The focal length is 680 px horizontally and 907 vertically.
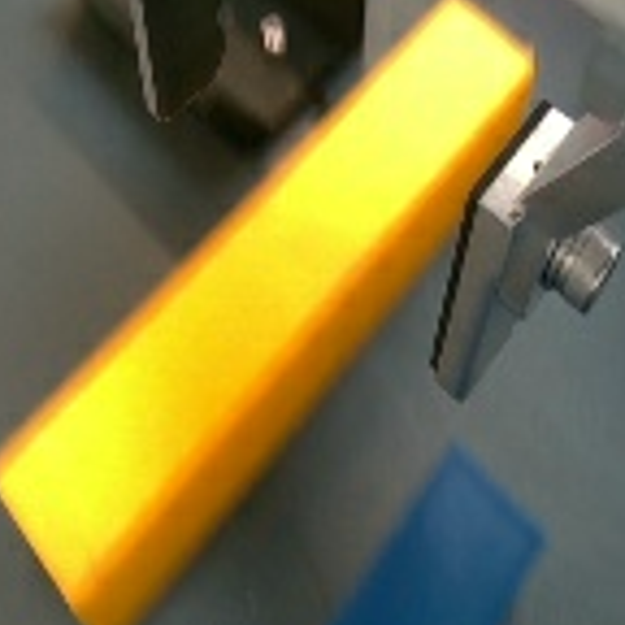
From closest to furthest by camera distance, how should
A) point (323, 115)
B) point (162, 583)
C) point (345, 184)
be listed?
point (162, 583)
point (345, 184)
point (323, 115)

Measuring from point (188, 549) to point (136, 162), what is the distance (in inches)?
4.98

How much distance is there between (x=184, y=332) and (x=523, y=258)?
0.334 feet

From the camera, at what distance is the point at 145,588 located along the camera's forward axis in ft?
0.603

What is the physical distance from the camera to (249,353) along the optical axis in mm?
187

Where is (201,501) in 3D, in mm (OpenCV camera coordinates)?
(-31, 40, 187)

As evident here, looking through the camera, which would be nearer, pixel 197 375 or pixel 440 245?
pixel 197 375

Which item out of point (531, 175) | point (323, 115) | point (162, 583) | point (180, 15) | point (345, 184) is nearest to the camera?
point (531, 175)

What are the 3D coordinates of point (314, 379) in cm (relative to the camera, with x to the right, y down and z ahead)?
(0.0, 1.6, 21.1)

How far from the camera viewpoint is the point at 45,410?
22.1cm

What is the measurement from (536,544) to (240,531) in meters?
0.084

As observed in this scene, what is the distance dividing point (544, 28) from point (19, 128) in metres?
0.228

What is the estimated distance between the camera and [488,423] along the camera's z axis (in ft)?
0.722

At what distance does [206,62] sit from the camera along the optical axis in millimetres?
185

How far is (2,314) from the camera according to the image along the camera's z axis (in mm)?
237

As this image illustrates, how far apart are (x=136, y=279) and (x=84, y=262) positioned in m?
0.021

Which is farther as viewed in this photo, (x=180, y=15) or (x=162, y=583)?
(x=162, y=583)

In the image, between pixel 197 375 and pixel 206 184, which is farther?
pixel 206 184

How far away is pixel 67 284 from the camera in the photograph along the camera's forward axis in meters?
0.243

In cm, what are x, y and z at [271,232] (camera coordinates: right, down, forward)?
(-1.3, -1.8, 20.5)

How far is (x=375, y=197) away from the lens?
0.695 ft

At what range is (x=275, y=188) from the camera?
0.213 meters
